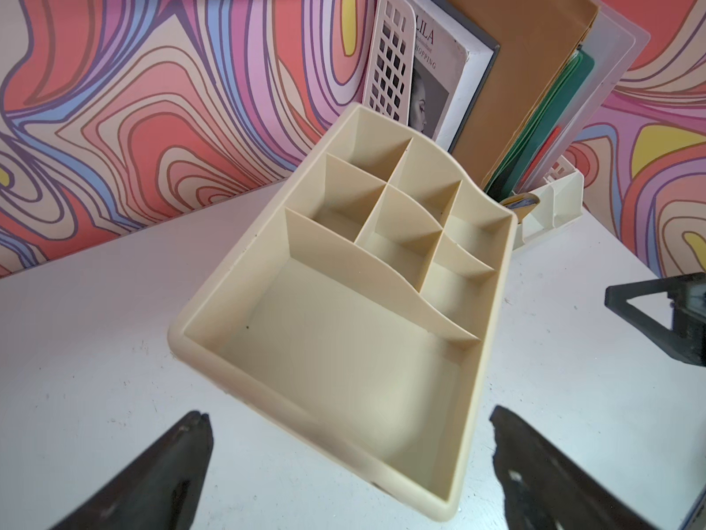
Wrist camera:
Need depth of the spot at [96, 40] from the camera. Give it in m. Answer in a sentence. It's roughly 0.31 m from the lens.
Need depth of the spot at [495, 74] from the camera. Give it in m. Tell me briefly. Somewhere near 0.33 m.
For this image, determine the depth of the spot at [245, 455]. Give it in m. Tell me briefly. 0.35 m.
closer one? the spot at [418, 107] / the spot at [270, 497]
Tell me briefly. Should be the spot at [270, 497].
